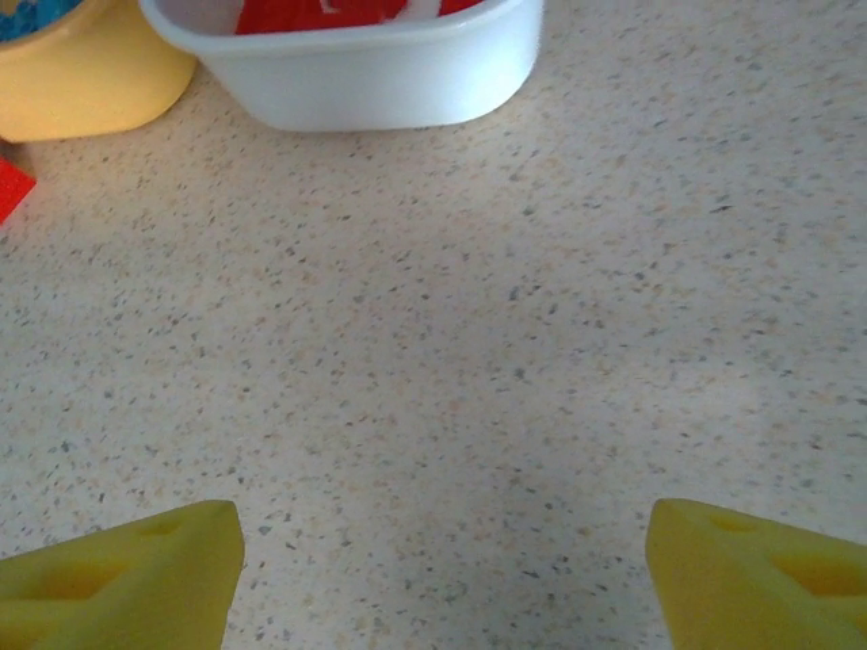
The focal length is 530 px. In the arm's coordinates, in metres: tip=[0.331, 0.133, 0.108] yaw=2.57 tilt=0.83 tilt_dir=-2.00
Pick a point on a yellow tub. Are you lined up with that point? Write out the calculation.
Yellow tub: at (95, 73)
Where the gripper would land if it went straight down: (486, 529)
Error right in the picture: about -0.149 m
Error up in the picture: about 0.176 m
Picture right, in the arm's axes = (cos(yaw), sin(yaw)) = (cos(2.57), sin(2.57)) = (-0.841, 0.541)
Picture up, in the arm's axes = (-sin(yaw), cos(yaw)) = (-0.541, -0.841)
Move = error right * picture right + error up * picture up = -0.149 * (-0.841, 0.541) + 0.176 * (-0.541, -0.841) = (0.030, -0.229) m
Goal = tip + move = (0.331, 0.133) + (0.030, -0.229) = (0.361, -0.096) m
Length of the move = sqrt(0.030^2 + (-0.229)^2) = 0.231 m
Lined up (within 0.02 m)? 0.231 >= 0.02, so no
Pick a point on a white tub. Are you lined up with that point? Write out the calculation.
White tub: at (443, 71)
Where the gripper would land if it went straight down: (486, 529)
Error right in the picture: about -0.005 m
Error up in the picture: about 0.156 m
Picture right, in the arm's axes = (cos(yaw), sin(yaw)) = (cos(2.57), sin(2.57)) = (-0.841, 0.541)
Picture up, in the arm's axes = (-sin(yaw), cos(yaw)) = (-0.541, -0.841)
Move = error right * picture right + error up * picture up = -0.005 * (-0.841, 0.541) + 0.156 * (-0.541, -0.841) = (-0.080, -0.134) m
Goal = tip + move = (0.331, 0.133) + (-0.080, -0.134) = (0.251, -0.001) m
Length of the move = sqrt((-0.080)^2 + (-0.134)^2) = 0.156 m
Lined up (within 0.02 m)? 0.156 >= 0.02, so no
